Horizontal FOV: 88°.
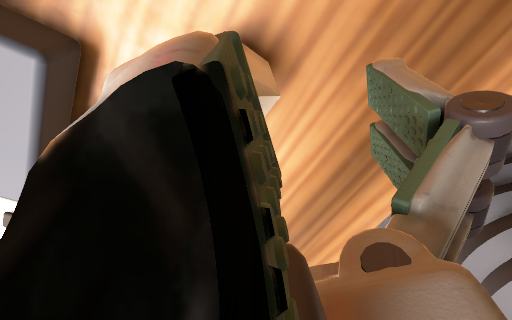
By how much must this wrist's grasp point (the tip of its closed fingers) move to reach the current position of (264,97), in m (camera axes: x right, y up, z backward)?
(0.004, 0.029, -0.015)

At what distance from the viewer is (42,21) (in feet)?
0.728

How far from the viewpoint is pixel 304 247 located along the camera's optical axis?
408 millimetres

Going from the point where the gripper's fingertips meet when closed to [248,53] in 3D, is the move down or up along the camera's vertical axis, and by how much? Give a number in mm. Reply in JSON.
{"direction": "up", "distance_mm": 78}

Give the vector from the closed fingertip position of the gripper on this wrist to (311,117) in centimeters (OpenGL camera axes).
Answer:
(5.9, 3.9, -14.9)

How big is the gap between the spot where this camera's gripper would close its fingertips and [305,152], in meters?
0.183

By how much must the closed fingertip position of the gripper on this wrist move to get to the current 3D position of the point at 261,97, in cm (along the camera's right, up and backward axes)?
(0.2, 2.8, -1.0)

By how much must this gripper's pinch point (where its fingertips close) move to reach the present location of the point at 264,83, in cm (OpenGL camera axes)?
(0.5, 4.3, -3.6)

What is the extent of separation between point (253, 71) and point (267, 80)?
0.041 feet

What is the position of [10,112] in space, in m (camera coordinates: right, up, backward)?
(-0.189, 0.037, -0.203)

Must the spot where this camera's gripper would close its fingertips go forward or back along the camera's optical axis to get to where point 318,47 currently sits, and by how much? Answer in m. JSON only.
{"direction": "forward", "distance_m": 0.109}

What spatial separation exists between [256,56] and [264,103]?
0.088 m

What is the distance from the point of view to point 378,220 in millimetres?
382

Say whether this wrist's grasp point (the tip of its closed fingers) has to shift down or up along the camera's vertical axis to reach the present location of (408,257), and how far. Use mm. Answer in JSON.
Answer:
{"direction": "down", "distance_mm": 24}

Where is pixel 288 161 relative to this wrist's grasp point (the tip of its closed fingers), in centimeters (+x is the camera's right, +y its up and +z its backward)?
(3.8, -0.9, -18.0)

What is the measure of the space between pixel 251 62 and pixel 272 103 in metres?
0.042

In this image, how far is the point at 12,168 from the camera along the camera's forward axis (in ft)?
0.758

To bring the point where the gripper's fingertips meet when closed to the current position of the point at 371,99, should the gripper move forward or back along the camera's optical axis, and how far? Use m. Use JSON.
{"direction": "back", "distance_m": 0.019}

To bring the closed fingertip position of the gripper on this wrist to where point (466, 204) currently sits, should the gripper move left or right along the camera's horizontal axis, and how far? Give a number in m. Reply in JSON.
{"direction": "right", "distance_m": 0.047}

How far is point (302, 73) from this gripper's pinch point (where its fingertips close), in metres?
0.151
